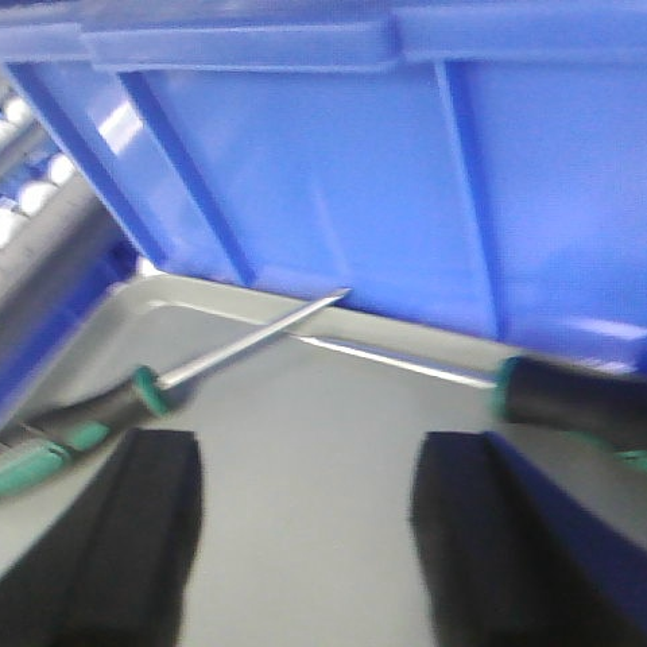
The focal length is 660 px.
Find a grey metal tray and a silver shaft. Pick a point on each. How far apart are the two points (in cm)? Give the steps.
Grey metal tray: at (309, 430), depth ≈ 29.7 cm
Silver shaft: at (220, 356), depth ≈ 33.1 cm
Gap across the image ≈ 5.4 cm
Depth gap = 33.1 - 29.7 = 3.4 cm
Straight-line distance = √(gap across the image² + depth gap²) = √(5.4² + 3.4²) = 6.4 cm
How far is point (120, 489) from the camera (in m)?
0.098
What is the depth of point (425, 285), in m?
0.282
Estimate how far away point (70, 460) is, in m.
0.315
